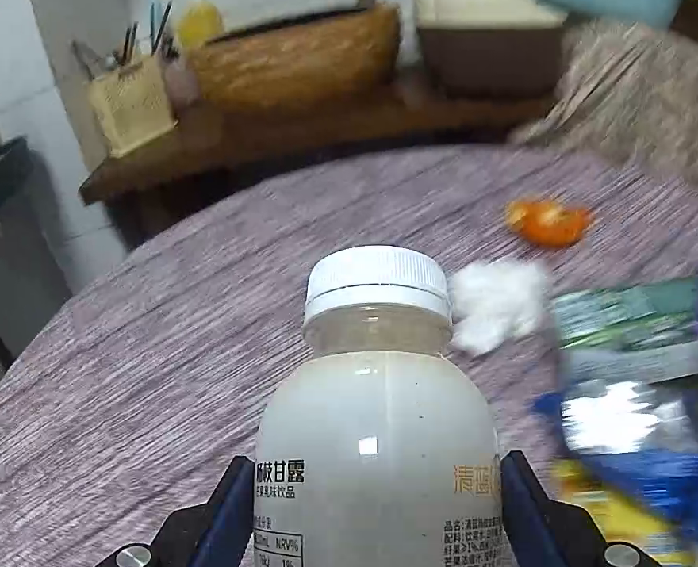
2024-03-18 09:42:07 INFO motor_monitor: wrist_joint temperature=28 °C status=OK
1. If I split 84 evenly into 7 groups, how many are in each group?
Each group has 12, because 84 divided by 7 is 12.
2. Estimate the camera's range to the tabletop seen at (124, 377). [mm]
~326 millimeters
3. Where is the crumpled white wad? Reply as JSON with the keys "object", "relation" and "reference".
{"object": "crumpled white wad", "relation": "on", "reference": "round table"}
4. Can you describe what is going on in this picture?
A gripper is around a pale plastic drink container with Chinese text on it, in front of a round table with a streaked, wood-like pattern. On the table are an orange item, a crumpled white wad and some colorful packets. Behind it, a wooden shelf or bench holds a woven basket and a holder with pens or similar sticks in it.
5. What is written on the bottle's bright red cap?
The cap is white, not red.
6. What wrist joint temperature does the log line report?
The log line reports a wrist joint temperature of 28 °C.
